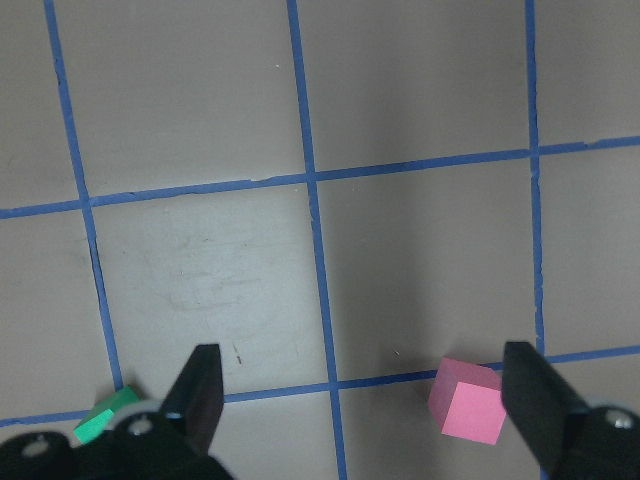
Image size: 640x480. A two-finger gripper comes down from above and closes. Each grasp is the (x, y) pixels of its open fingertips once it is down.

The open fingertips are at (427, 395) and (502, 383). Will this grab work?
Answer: Yes

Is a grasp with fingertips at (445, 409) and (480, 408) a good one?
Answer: No

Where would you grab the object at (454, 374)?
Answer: [[423, 402], [501, 394]]

